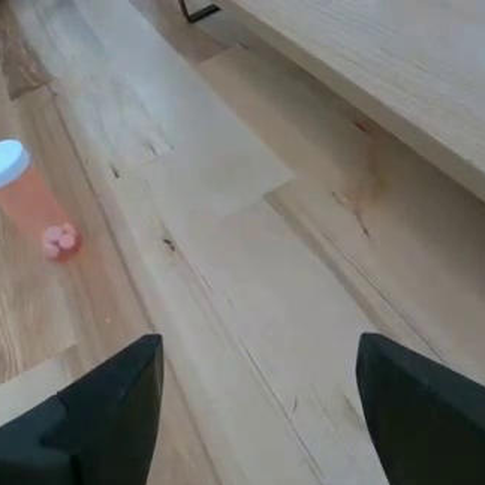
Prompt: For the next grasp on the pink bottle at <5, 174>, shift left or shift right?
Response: Left

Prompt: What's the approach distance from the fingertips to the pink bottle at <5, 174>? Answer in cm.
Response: 12.0 cm

